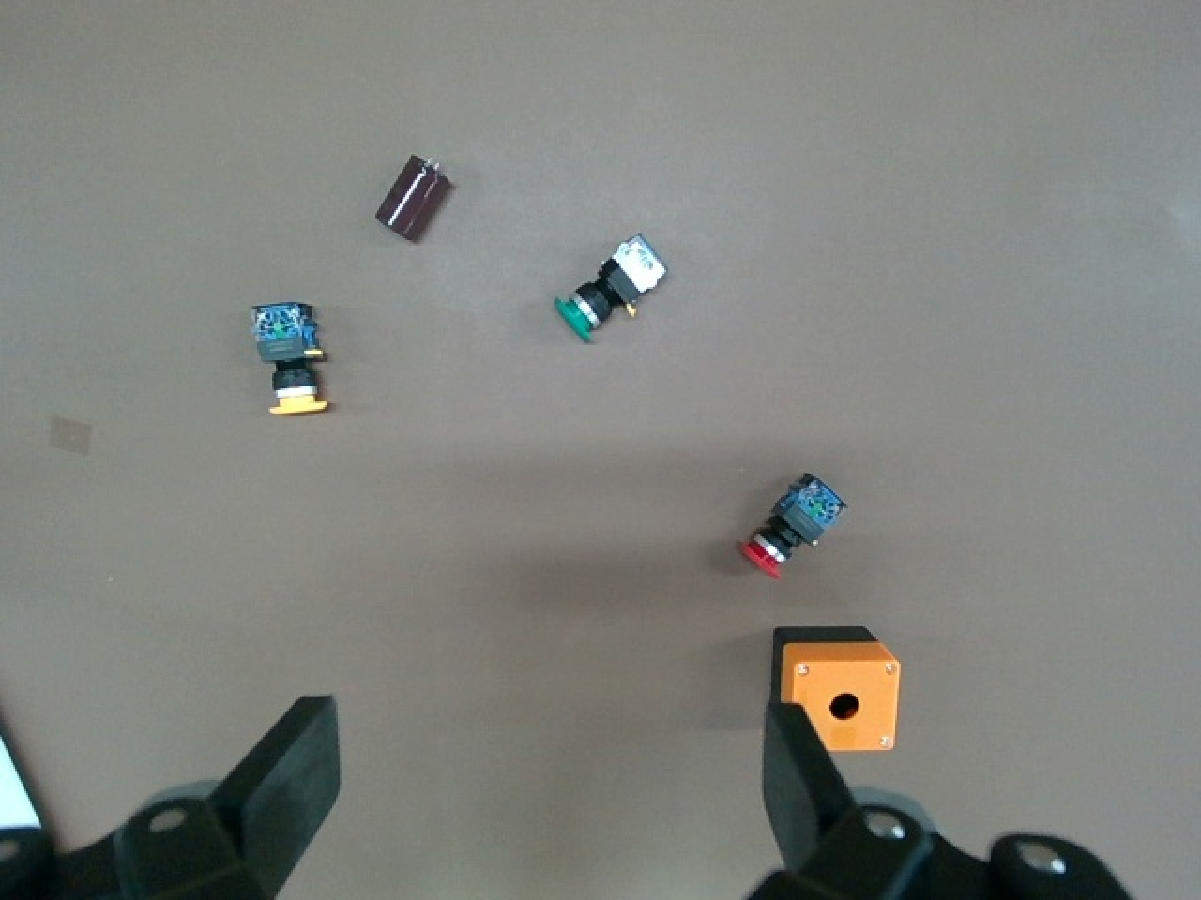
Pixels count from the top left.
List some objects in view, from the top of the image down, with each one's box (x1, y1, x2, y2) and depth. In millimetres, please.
dark brown cylinder: [375, 156, 452, 242]; 498 mm
yellow push button switch: [773, 626, 901, 752]; 526 mm

